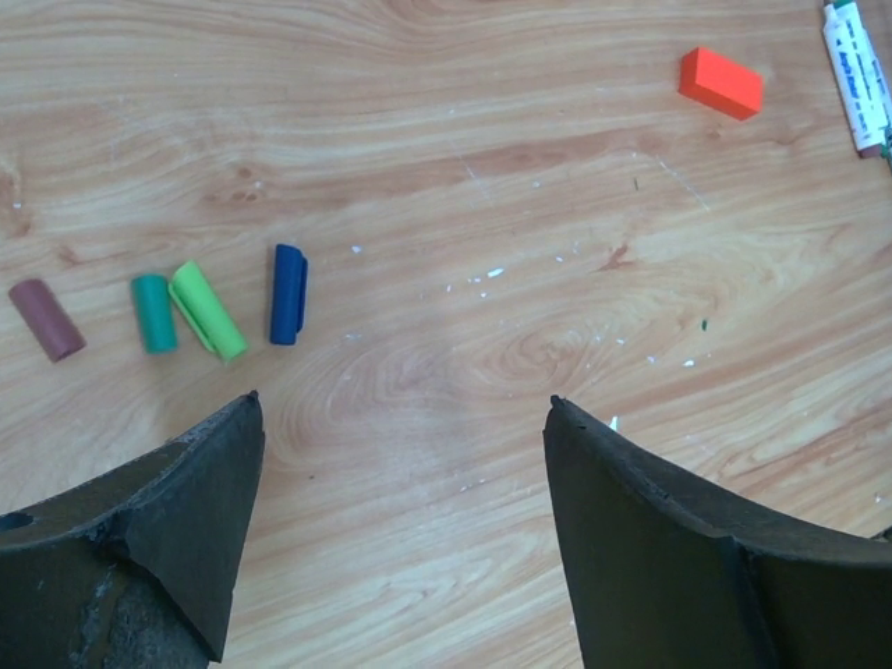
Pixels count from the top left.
[request] whats the distance to the purple cap near (53, 328) from the gripper fingers
[reply] 151 mm
[request] whats the distance to the orange-red block from the gripper fingers
[reply] 316 mm
[request] whats the distance to the green pen near (193, 293) from the gripper fingers
[reply] 128 mm
